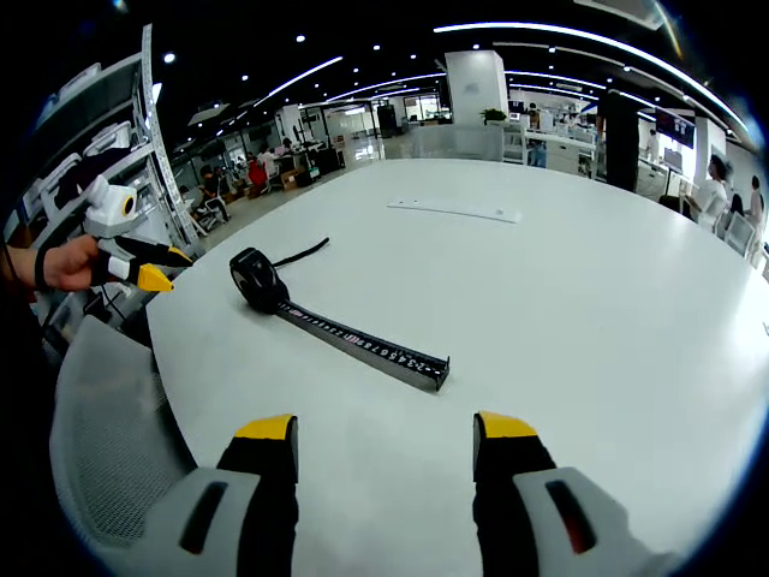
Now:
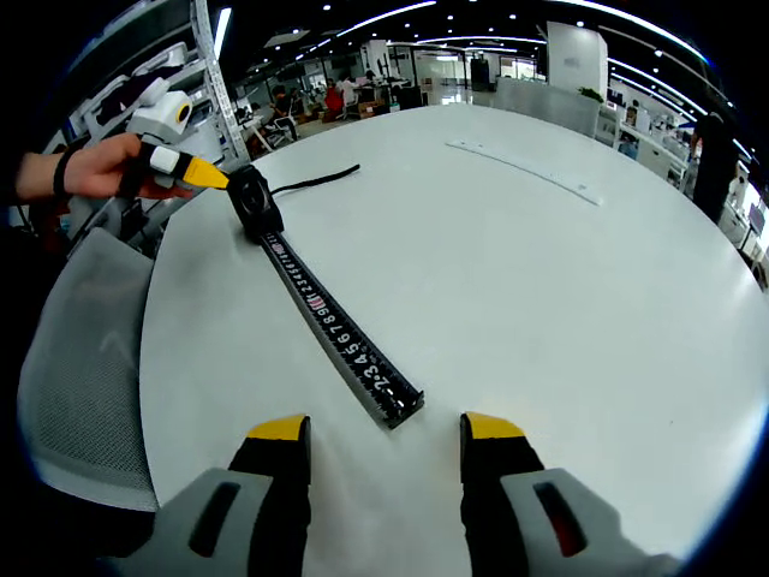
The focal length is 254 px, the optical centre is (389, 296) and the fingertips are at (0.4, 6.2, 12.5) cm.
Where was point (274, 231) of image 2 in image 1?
[284, 300]
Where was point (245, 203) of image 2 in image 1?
[258, 279]
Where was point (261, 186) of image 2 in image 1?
[268, 264]
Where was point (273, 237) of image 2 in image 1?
[285, 305]
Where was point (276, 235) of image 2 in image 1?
[287, 303]
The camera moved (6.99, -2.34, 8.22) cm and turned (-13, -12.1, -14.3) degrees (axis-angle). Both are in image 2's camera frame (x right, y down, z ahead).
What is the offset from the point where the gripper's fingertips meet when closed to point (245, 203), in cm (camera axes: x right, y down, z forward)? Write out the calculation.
Match in image 1: (258, 279)
Lens distortion: too large to triangulate
Depth by eye: about 23.7 cm
Right of the camera: about -16.0 cm
Down from the camera: about -10.3 cm
From the fingertips = (right, down, depth) - fingertips = (-16.0, -10.3, 23.7) - (0.4, 6.2, 12.5) = (-16.4, -16.5, 11.2) cm
Between the fingers? no
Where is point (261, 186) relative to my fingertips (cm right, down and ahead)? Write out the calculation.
Match in image 1: (268, 264)
Lens distortion: too large to triangulate
Depth by eye: about 23.8 cm
Right of the camera: about -14.2 cm
Down from the camera: about -12.2 cm
From the fingertips = (right, down, depth) - fingertips = (-14.2, -12.2, 23.8) - (0.4, 6.2, 12.5) = (-14.6, -18.4, 11.3) cm
Between the fingers? no
